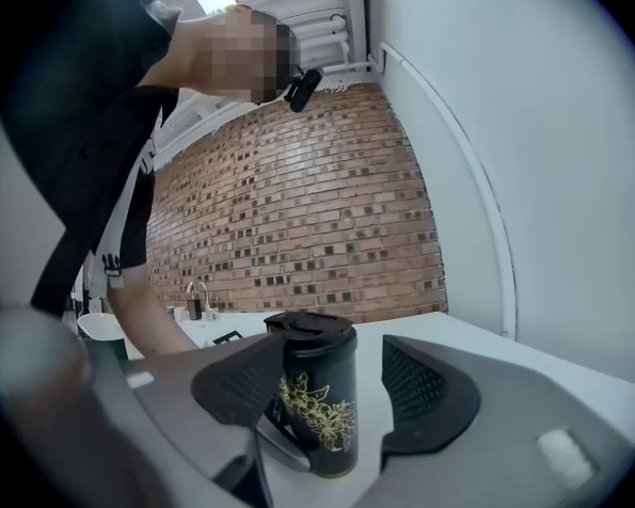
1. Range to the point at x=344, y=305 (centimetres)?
Its depth is about 76.3 centimetres.
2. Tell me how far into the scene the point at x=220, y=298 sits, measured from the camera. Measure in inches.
It's about 37.0 inches away.
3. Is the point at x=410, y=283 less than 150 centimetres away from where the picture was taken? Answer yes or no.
Yes.
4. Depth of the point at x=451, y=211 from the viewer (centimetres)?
The point at x=451, y=211 sits about 53.7 centimetres away.
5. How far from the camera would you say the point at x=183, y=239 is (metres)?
Roughly 1.096 metres from the viewpoint.
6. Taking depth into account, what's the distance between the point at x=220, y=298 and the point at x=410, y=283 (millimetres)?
They're about 1108 millimetres apart.
